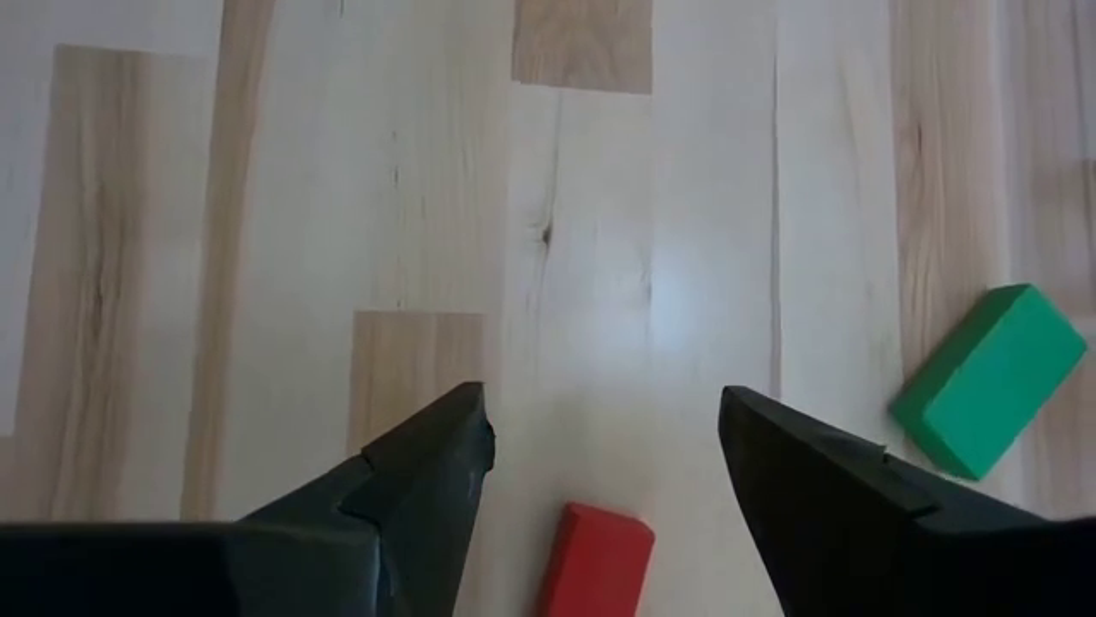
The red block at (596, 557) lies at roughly 0.150 m from the camera.
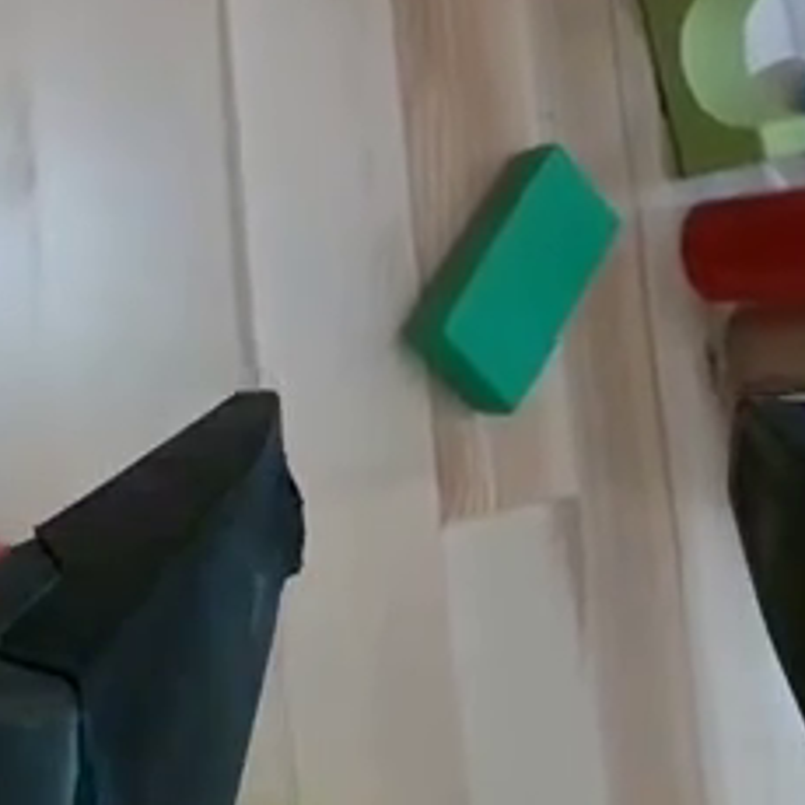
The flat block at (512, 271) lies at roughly 0.261 m from the camera.
